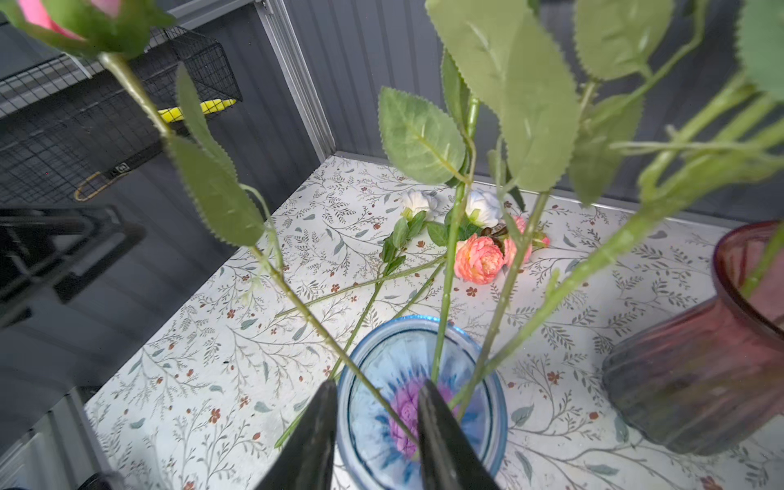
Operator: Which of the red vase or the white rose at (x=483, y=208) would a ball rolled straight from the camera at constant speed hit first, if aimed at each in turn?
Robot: the red vase
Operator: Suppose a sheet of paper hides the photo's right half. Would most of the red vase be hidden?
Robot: yes
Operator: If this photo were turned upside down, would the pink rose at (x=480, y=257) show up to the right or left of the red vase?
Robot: right
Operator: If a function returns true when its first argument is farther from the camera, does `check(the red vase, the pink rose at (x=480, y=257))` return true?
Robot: no
